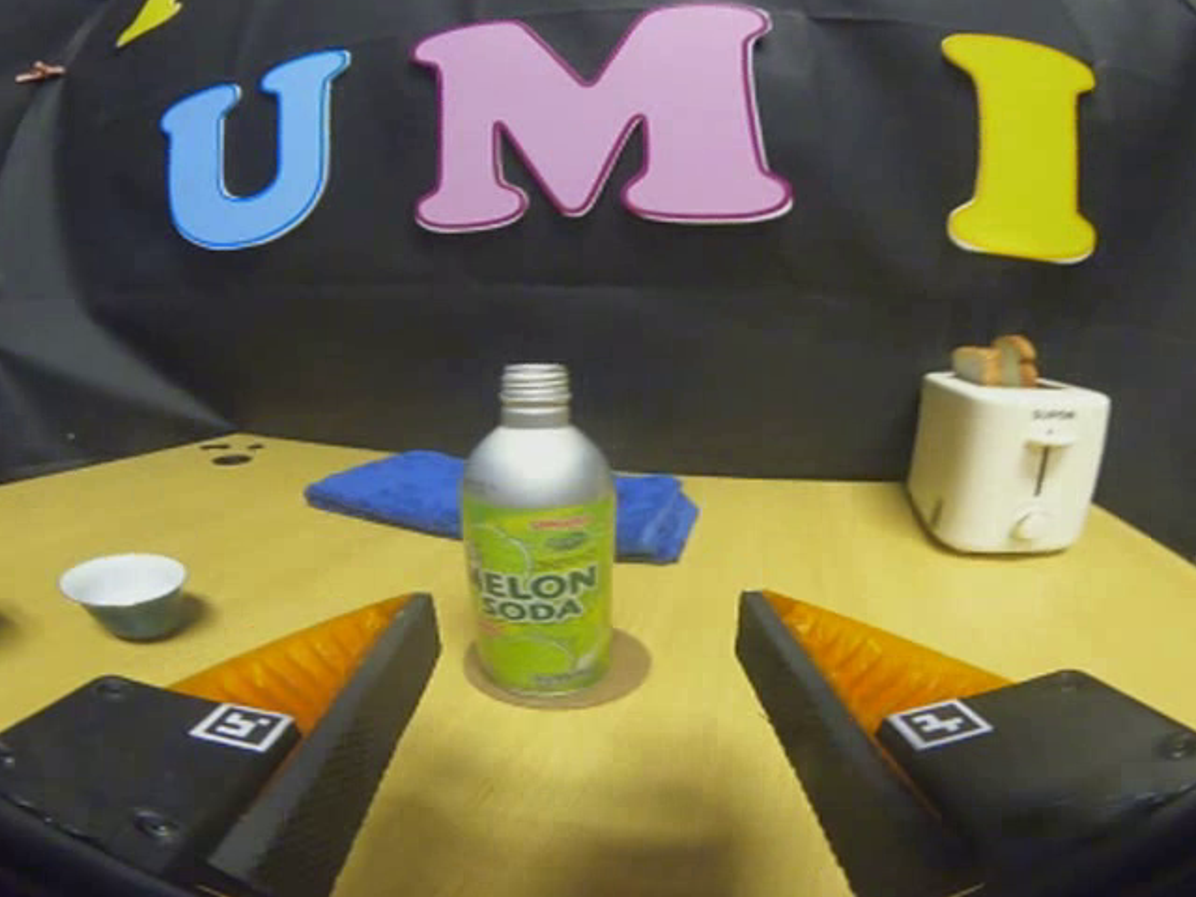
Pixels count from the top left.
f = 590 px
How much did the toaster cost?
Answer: The photo can't tell me that.
Width of the silver bottle seen at (539, 554) please. Give it in cm.
Answer: 7.3 cm
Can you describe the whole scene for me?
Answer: A gripper with two dark and orange fingers reaches over a light wooden table, with a green and silver melon soda bottle standing between them. A folded blue cloth lies behind the bottle, a small cup sits on the left, and a white toaster with bread in it is on the right. Behind the table hangs a black backdrop with large colourful letters U, M and I.
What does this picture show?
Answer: It shows a two-fingered gripper facing a soda bottle on a wooden table, with a cup, a blue cloth and a toaster around it and big letters on a black backdrop.
